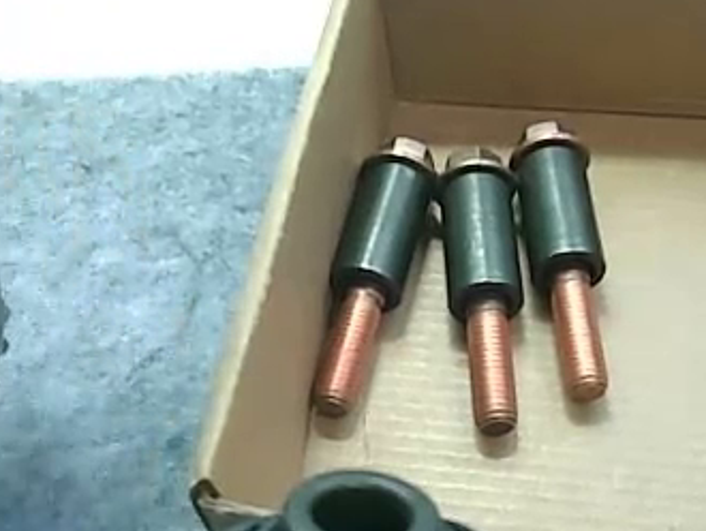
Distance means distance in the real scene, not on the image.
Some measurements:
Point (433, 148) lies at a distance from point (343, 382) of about 9 cm.
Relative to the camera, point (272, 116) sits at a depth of 29 cm.
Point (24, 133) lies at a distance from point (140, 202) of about 5 cm.
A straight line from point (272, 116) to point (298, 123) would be 8 cm long.
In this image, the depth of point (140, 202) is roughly 27 cm.
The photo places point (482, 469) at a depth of 21 cm.
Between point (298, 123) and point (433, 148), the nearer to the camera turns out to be point (298, 123).
